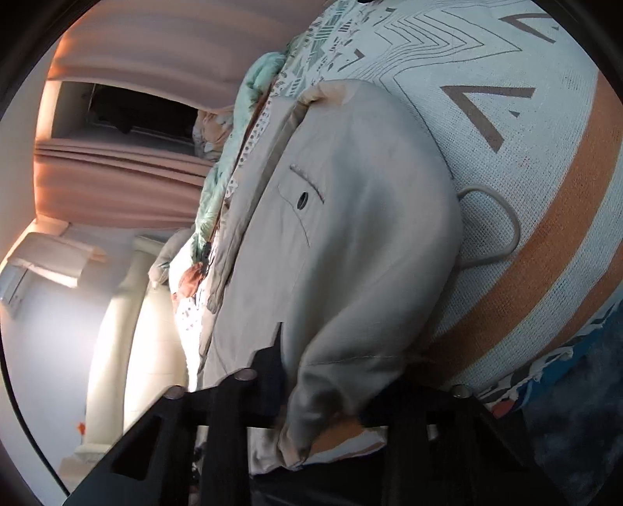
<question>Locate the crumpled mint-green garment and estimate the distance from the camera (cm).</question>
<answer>(x=218, y=187), 113.7 cm</answer>
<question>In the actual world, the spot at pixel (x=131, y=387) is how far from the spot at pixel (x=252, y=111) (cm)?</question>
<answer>160.4 cm</answer>
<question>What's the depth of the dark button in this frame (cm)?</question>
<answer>18.7 cm</answer>
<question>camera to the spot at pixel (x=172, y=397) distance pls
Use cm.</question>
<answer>6.0 cm</answer>
